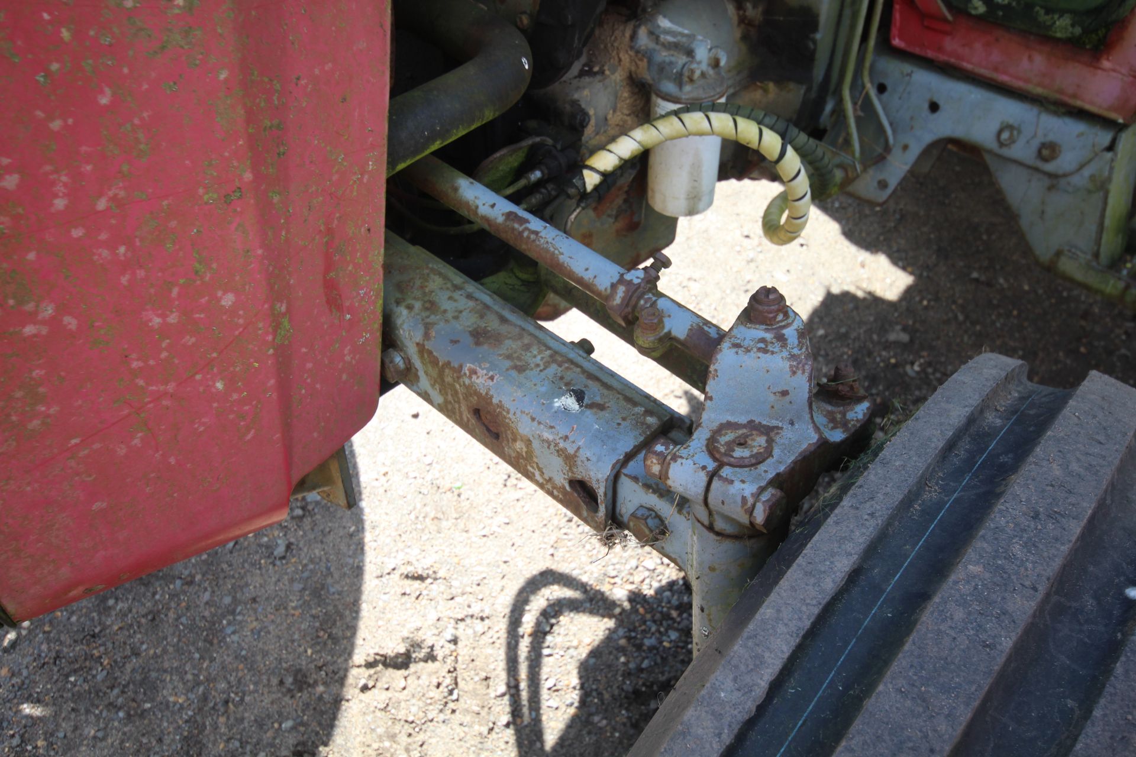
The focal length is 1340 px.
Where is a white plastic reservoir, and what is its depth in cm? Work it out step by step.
Position in the image: (681, 170)
Edges: (676, 102), (685, 216)
Apparent size = √((685 - 676)² + (216 - 102)²) = 114 px
Physical size ≈ 14.4 cm
Distance from the camera = focal length · physical size / apparent size = 1340 · 14.4 / 114 = 169.3 cm
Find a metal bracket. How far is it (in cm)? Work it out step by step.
Position in the image: (759, 426)
Edges: (718, 530), (800, 317)
Apparent size = √((800 - 718)² + (530 - 317)²) = 228 px
Physical size ≈ 19.7 cm
Distance from the camera = focal length · physical size / apparent size = 1340 · 19.7 / 228 = 115.8 cm
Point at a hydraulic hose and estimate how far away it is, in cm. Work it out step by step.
Position in the image: (741, 132)
Edges: (602, 148), (836, 177)
Apparent size = √((836 - 602)² + (177 - 148)²) = 236 px
Physical size ≈ 27.1 cm
Distance from the camera = focal length · physical size / apparent size = 1340 · 27.1 / 236 = 153.9 cm
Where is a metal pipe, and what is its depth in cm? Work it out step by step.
Position in the image: (554, 248)
Edges: (410, 166), (717, 343)
Apparent size = √((717 - 410)² + (343 - 166)²) = 354 px
Physical size ≈ 35.5 cm
Distance from the camera = focal length · physical size / apparent size = 1340 · 35.5 / 354 = 134.4 cm
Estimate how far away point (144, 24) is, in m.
0.993
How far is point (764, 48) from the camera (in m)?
1.756
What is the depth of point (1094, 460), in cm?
110.2
